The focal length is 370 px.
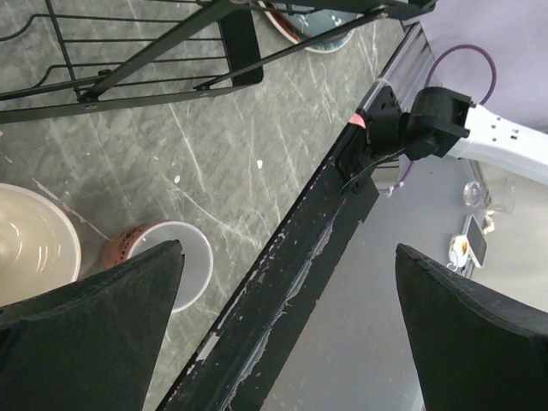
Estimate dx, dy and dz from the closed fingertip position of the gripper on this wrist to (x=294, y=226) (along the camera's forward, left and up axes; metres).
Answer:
(0.331, -0.023, -0.009)

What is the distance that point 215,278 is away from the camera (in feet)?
1.32

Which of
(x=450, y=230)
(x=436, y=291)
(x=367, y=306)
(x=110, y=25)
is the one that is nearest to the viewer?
(x=436, y=291)

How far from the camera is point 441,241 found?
0.77m

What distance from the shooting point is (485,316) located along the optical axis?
2.90 inches

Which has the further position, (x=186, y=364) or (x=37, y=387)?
(x=186, y=364)

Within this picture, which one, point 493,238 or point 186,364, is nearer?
point 186,364

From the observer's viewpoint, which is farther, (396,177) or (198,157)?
(396,177)

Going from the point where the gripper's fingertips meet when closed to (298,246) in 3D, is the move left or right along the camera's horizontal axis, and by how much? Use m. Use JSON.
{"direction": "right", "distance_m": 0.027}

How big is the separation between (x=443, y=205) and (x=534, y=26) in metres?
0.36

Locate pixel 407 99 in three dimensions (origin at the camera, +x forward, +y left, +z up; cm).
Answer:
(66.8, -24.7, 19.6)

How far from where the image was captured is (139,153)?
1.149 ft

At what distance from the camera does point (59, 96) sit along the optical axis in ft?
1.01

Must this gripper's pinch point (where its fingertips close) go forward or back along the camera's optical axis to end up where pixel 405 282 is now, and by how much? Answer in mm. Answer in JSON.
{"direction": "back", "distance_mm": 19}

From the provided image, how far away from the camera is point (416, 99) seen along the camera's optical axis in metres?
0.50

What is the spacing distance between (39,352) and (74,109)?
241 millimetres

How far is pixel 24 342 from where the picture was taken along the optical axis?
0.07 meters

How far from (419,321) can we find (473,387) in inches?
1.45

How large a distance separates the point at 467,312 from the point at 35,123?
32.7cm

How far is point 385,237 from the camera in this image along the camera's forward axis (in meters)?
0.62

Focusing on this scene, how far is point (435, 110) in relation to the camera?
1.541ft

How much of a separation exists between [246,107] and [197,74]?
0.07 m

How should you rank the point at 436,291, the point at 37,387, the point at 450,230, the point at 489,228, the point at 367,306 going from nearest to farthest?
the point at 37,387 < the point at 436,291 < the point at 367,306 < the point at 450,230 < the point at 489,228

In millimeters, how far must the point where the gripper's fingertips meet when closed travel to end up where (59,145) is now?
247

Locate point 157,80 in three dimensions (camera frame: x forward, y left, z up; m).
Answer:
(0.333, 0.101, 0.109)

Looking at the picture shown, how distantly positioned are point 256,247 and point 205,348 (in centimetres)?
12.4

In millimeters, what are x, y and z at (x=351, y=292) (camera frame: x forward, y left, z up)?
(556, -119, -133)
